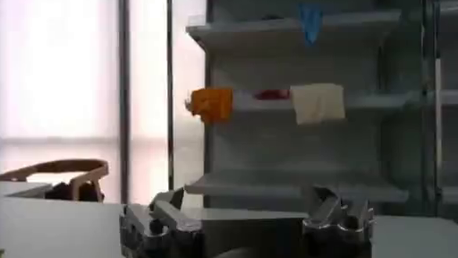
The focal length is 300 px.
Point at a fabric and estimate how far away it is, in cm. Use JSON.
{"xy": [318, 99], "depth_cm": 118.2}
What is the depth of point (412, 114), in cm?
110.8
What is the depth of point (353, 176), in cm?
140.8
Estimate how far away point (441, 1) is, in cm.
103.9
